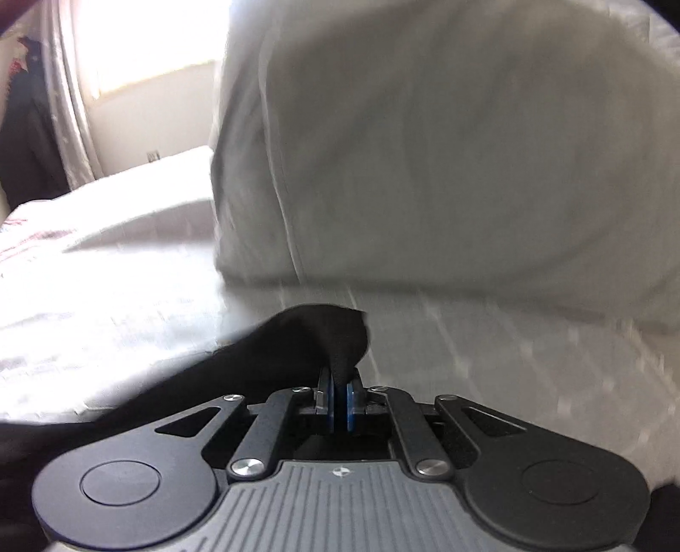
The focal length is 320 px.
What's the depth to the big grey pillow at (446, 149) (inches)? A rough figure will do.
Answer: 7 inches
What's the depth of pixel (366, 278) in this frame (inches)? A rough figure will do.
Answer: 11 inches
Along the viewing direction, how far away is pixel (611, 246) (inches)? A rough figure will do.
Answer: 8 inches
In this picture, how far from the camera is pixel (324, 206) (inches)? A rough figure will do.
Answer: 9 inches
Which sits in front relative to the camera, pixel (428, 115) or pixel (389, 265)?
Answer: Pixel (428, 115)
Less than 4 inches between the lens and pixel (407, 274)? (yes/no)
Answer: No
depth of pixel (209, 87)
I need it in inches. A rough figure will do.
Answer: 62 inches
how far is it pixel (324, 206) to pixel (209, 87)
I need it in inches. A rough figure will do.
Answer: 81 inches
